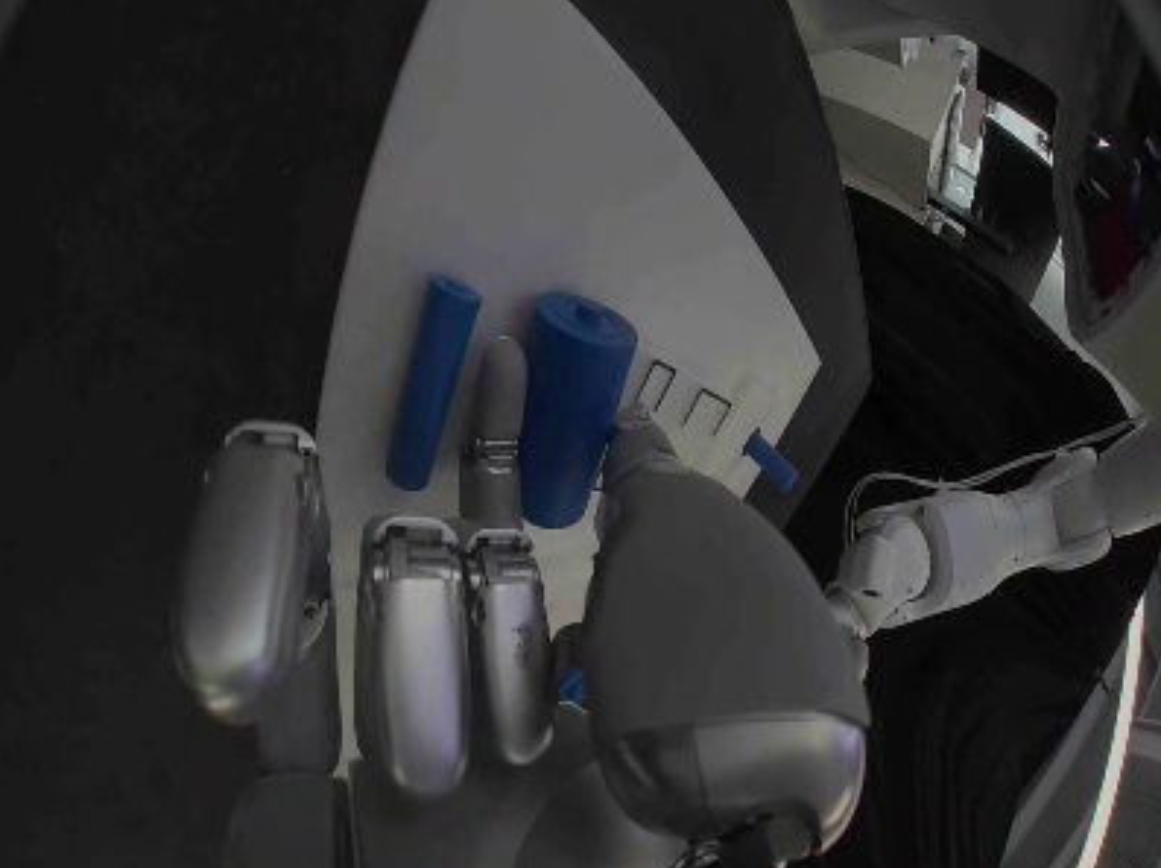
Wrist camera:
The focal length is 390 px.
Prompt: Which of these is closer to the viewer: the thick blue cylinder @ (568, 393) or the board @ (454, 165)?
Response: Closer: the board

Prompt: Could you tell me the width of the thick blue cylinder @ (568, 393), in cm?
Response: About 2.8 cm across.

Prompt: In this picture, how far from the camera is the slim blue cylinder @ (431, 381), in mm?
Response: Its depth is about 101 mm.

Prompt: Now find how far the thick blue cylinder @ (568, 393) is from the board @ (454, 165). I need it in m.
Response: roughly 0.060 m

